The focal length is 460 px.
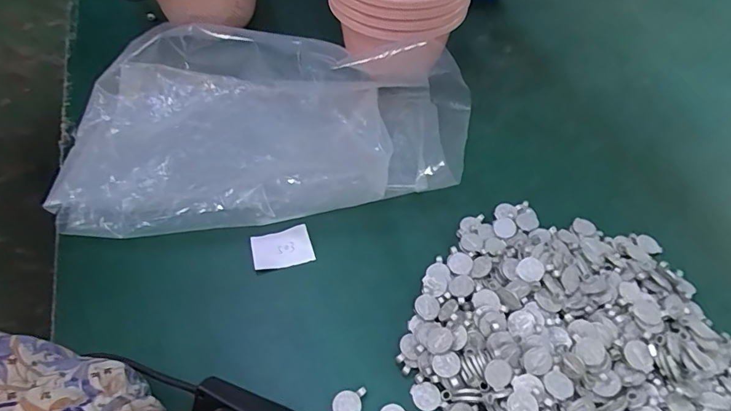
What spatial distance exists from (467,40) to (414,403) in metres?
0.463

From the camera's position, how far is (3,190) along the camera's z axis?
128.6 centimetres

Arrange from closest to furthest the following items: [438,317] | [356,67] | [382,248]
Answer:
[438,317], [382,248], [356,67]

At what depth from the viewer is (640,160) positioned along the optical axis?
49.1cm

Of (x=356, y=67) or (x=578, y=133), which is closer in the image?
(x=356, y=67)

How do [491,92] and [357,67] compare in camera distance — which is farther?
[491,92]

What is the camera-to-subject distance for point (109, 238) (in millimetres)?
389

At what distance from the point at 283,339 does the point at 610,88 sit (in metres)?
0.477

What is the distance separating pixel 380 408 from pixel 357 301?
82 mm

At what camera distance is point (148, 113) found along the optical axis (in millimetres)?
474

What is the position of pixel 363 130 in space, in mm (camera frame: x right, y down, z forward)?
(-2, -77, 468)

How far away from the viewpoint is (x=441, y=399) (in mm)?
330

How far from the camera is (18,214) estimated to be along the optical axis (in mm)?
1205

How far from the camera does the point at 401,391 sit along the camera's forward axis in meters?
0.334

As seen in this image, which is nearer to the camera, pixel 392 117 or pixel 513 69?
pixel 392 117

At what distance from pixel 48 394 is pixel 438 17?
44.5 cm

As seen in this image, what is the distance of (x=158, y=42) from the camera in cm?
48.4

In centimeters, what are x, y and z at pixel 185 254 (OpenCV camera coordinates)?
(-15.4, 4.2, 39.1)

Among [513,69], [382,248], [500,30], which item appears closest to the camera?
[382,248]

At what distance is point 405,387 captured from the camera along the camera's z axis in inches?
13.21

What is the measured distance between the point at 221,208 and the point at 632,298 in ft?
1.093

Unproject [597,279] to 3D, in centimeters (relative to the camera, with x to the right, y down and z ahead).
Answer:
(18.2, 5.8, 36.5)

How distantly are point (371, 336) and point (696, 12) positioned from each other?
69.2 centimetres
